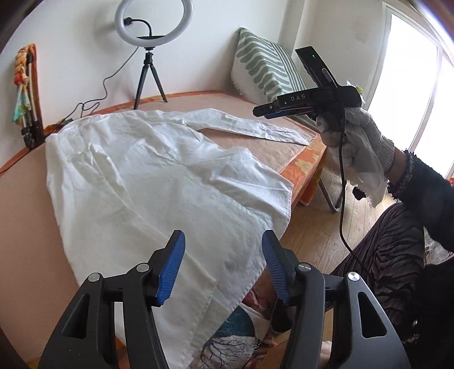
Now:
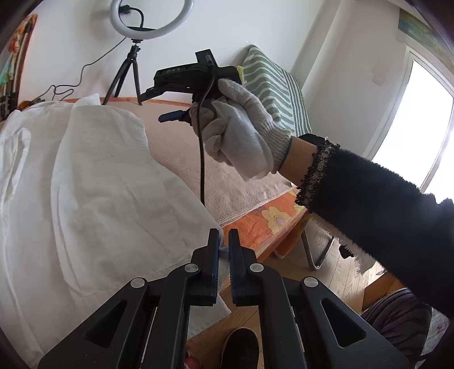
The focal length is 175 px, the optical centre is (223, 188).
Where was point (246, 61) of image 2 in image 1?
[240, 44]
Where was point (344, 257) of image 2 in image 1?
[358, 199]
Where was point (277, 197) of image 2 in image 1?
[300, 152]
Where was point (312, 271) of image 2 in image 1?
[334, 213]
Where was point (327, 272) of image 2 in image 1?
[346, 214]
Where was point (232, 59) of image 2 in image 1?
[226, 45]
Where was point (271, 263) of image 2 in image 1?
[300, 210]
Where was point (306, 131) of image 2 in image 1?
hidden
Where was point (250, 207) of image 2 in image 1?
[288, 161]
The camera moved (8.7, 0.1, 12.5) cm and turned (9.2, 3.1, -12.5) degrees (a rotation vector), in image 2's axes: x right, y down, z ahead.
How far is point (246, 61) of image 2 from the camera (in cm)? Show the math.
Same point in image 1: (240, 44)
Lens distortion: too large to triangulate
Depth ≈ 66.0 cm
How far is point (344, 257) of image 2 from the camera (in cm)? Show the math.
Same point in image 1: (358, 199)
Lens distortion: too large to triangulate
Depth ≈ 72.8 cm
